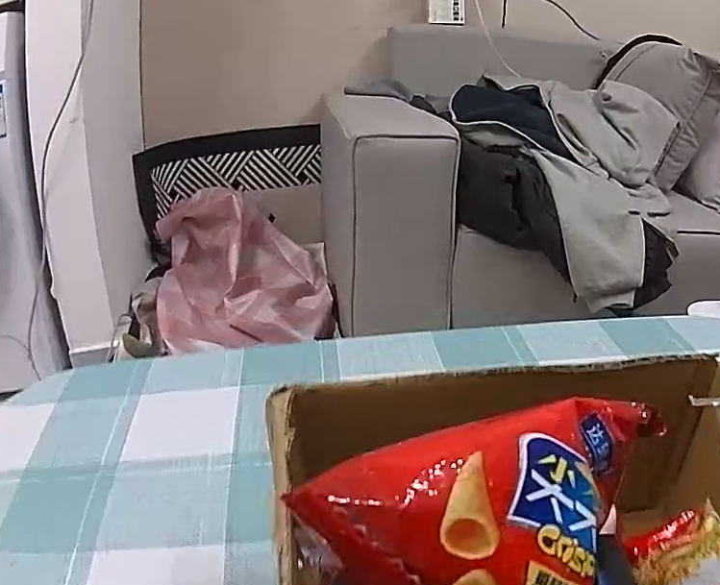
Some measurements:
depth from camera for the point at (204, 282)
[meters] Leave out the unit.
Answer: 2.146
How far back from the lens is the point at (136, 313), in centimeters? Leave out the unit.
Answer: 193.8
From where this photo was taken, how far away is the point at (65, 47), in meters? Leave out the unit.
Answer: 1.356
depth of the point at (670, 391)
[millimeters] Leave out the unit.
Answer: 295
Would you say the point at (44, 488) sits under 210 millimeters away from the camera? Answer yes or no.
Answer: no
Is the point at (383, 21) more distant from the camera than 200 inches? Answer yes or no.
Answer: no
